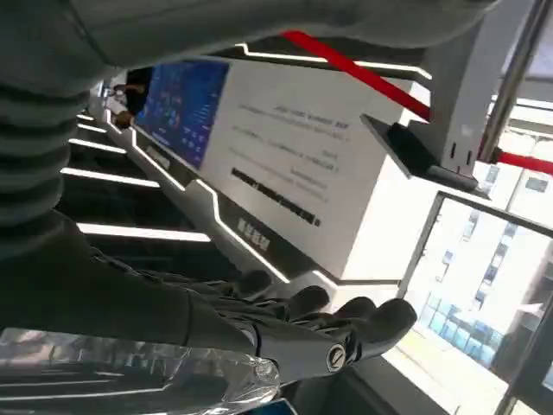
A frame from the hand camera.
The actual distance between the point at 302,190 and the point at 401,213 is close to 102 cm.
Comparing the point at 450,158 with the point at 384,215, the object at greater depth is the point at 384,215.
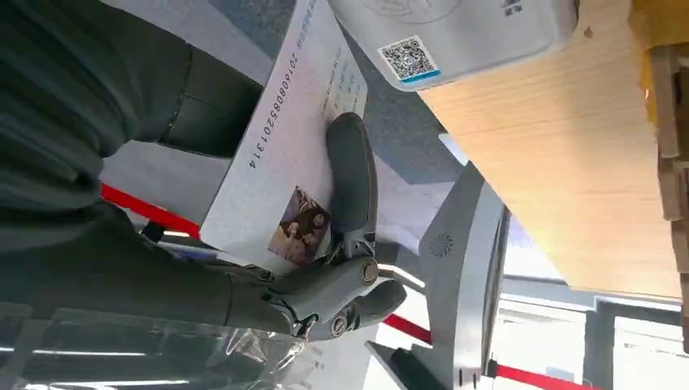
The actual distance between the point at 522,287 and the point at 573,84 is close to 344 cm.
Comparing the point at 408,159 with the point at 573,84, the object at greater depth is the point at 408,159.
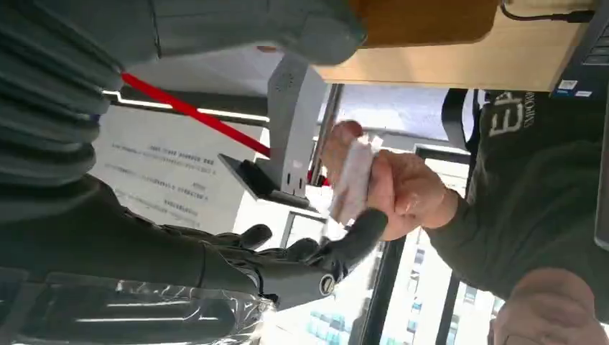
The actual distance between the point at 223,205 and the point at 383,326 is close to 216 cm.
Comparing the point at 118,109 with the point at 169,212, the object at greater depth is the point at 118,109.
